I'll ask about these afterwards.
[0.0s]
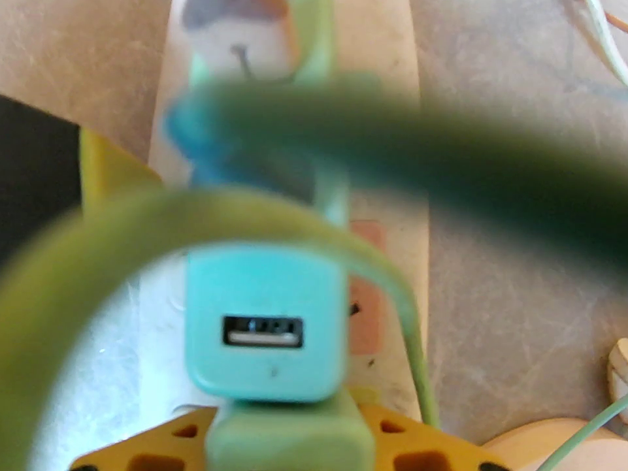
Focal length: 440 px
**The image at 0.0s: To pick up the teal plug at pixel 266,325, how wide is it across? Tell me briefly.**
To fit around the teal plug at pixel 266,325, the fingers should spread 2.8 centimetres.

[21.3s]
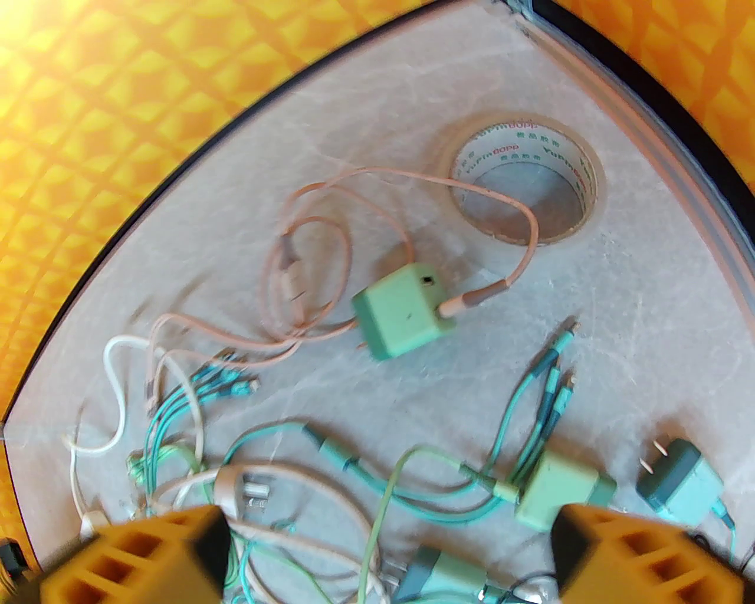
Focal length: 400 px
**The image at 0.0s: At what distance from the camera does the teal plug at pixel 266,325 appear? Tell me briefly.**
In camera coordinates, the teal plug at pixel 266,325 has a depth of 7.4 centimetres.

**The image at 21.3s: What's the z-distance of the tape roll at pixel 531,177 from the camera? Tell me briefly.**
The camera is separated from the tape roll at pixel 531,177 by 22.4 centimetres.

